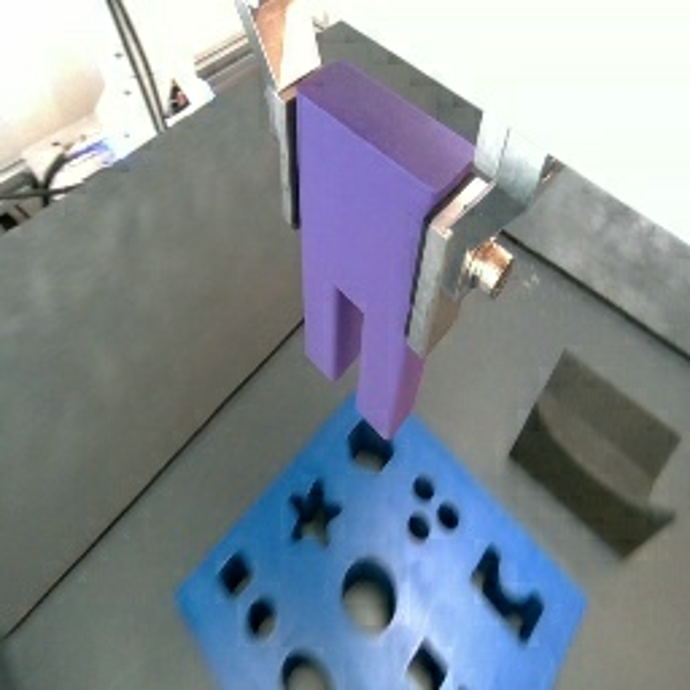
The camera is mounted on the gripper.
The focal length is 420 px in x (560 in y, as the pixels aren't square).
Checking point [33, 292] against point [235, 478], the one with less depth is point [33, 292].
Checking point [98, 305] against point [270, 165], the one with less depth is point [98, 305].
Checking point [49, 454] against point [211, 462], the one with less depth is point [49, 454].
The estimated distance from point [270, 165] to point [33, 292] is 0.251 m.
The camera sees point [36, 537] at a depth of 0.359 m.
